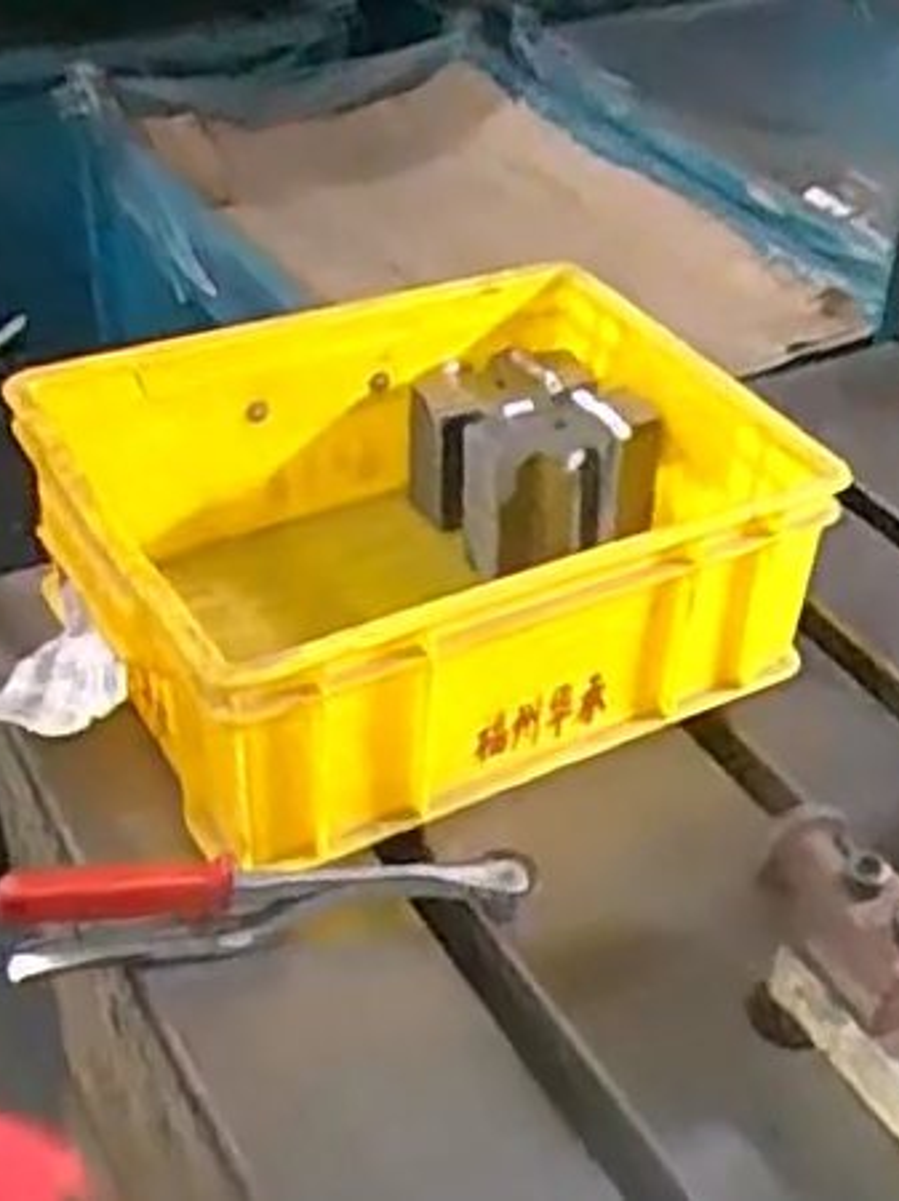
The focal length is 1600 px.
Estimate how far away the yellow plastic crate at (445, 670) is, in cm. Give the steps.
Edge pixels: (48, 597), (815, 438)
Real span ≈ 39.5 cm
Apparent span = √((815 - 48)² + (597 - 438)²) = 783 px
Distance = focal length · real span / apparent span = 1600 · 39.5 / 783 = 80.7 cm
